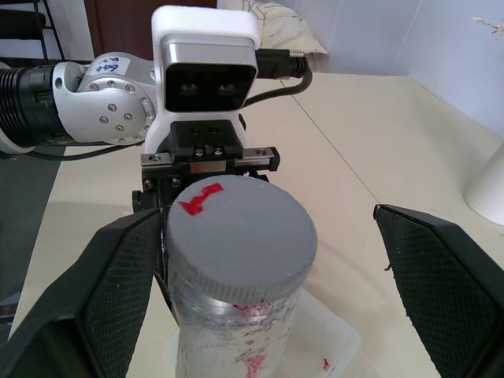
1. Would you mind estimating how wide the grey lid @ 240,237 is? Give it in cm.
4.5
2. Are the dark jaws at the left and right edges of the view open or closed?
They are open.
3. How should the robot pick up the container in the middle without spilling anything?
Grip it gently around its sides and keep it upright while lifting.
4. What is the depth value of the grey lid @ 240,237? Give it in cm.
9.2
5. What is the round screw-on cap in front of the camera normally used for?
It is normally used to close a container and keep its contents inside.
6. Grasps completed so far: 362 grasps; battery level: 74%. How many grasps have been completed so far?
So far, 362 grasps have been completed.
